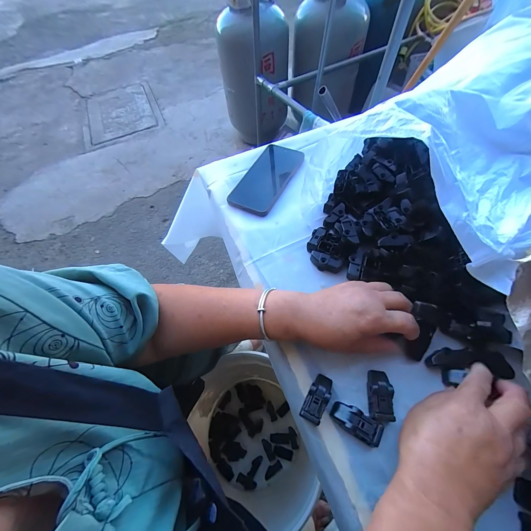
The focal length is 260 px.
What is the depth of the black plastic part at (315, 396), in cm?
27.9
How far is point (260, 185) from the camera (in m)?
0.45
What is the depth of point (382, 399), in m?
0.27
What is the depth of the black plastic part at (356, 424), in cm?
26.7
